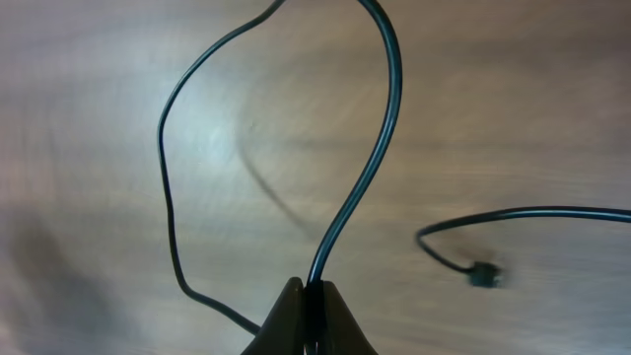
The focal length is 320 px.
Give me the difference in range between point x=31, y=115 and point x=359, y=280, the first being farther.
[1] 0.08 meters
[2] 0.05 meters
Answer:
1
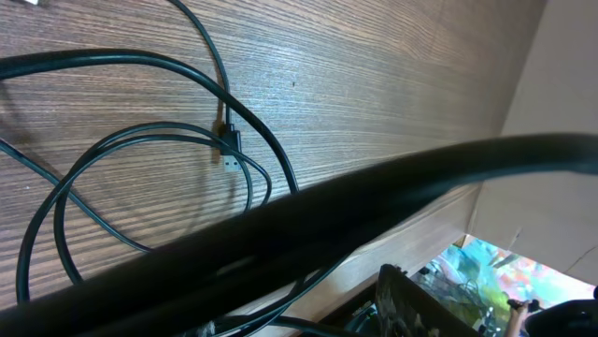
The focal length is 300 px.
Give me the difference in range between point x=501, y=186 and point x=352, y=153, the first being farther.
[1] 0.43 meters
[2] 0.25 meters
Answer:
1
